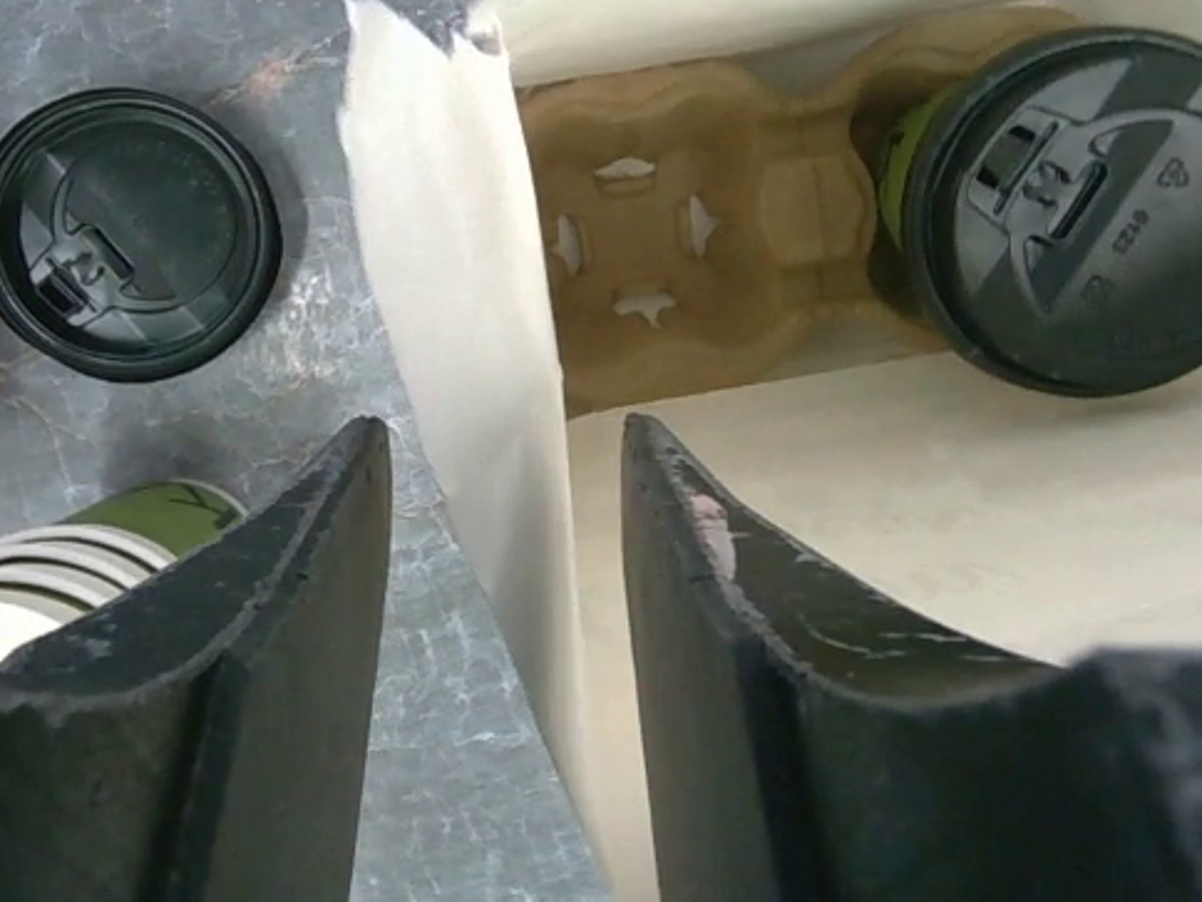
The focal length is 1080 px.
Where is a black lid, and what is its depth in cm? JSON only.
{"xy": [122, 200], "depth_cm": 35.1}
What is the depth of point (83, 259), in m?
0.350
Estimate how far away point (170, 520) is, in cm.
32.1
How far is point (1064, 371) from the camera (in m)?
0.254
